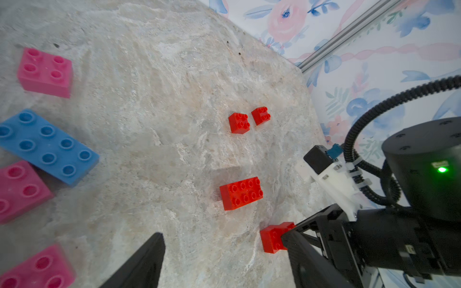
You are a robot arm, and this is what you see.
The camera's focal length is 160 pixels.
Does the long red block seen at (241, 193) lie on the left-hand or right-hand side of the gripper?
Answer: Right.
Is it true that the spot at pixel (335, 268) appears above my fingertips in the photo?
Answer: No.
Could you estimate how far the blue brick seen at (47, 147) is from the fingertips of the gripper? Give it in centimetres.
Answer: 16.6 centimeters.
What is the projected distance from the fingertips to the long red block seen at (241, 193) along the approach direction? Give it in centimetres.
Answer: 11.1 centimeters.
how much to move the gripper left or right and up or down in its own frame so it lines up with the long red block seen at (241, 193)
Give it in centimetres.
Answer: Right 2.0 centimeters, then down 6.9 centimeters.
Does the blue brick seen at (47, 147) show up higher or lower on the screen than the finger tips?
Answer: Higher.
